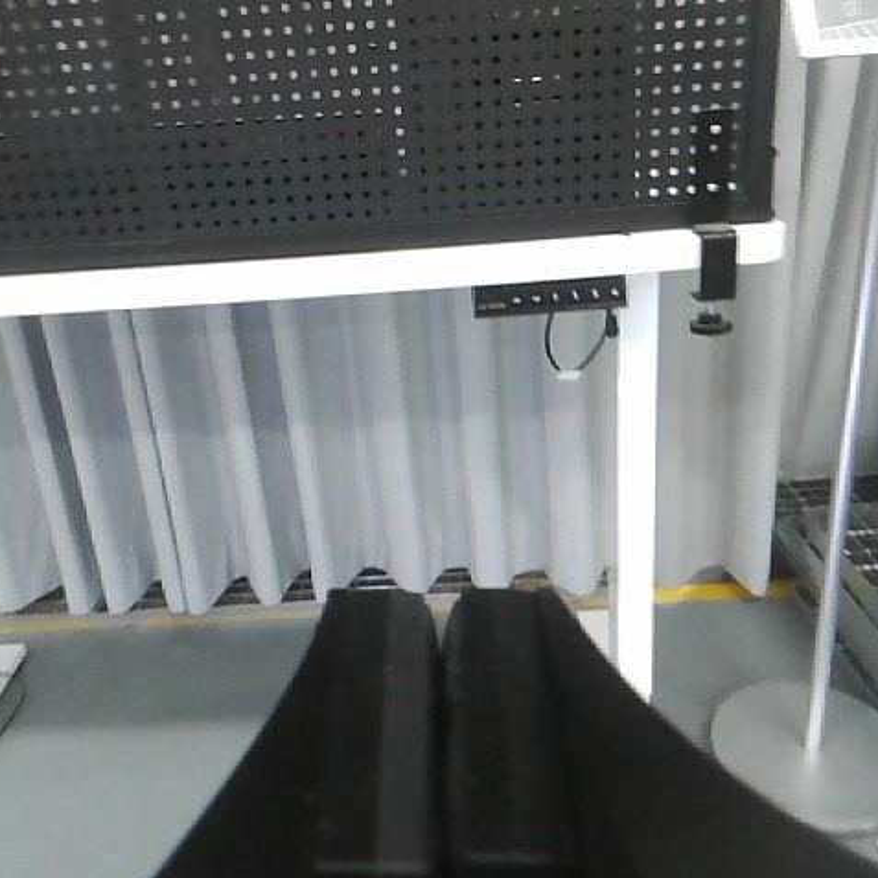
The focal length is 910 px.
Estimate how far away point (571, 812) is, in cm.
7.6
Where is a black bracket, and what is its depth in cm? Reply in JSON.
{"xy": [713, 124], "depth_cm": 74.9}
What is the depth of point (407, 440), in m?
1.600
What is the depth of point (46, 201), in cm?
76.1
